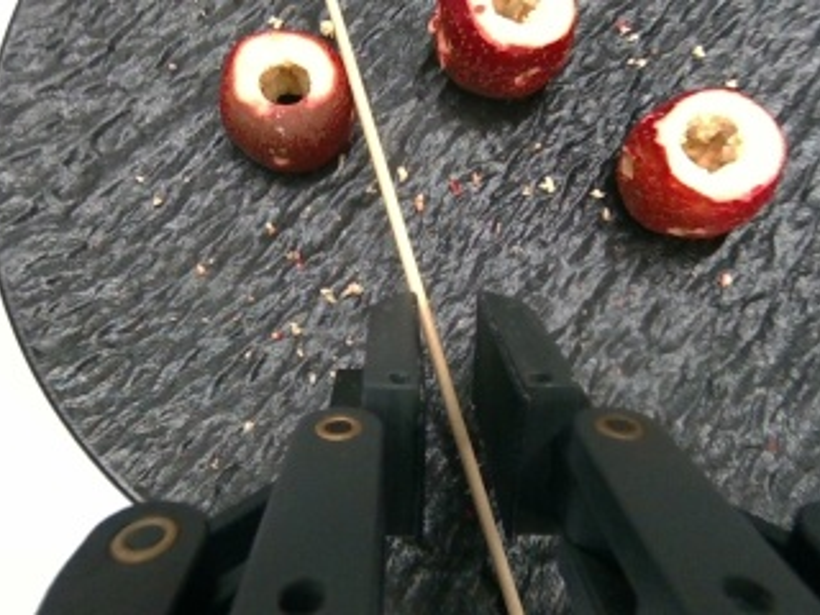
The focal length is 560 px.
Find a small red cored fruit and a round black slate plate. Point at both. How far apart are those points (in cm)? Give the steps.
Small red cored fruit: at (703, 147), depth ≈ 11.5 cm
Round black slate plate: at (772, 365), depth ≈ 11.6 cm
Gap across the image ≈ 4.8 cm
Depth gap = 11.6 - 11.5 = 0.1 cm
Distance = sqrt(gap across the image^2 + depth gap^2) = sqrt(4.8^2 + 0.1^2) = 4.8 cm
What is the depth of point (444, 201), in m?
0.130
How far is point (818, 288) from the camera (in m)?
0.119
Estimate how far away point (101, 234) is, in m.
0.119
